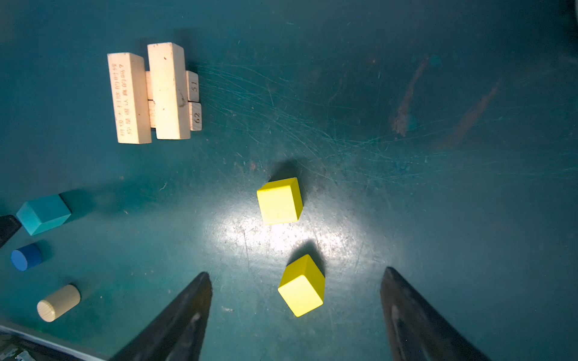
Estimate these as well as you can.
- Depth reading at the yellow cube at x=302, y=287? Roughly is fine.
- 18 centimeters
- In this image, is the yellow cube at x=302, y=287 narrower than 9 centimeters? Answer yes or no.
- Yes
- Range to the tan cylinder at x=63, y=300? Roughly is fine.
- 27 centimeters
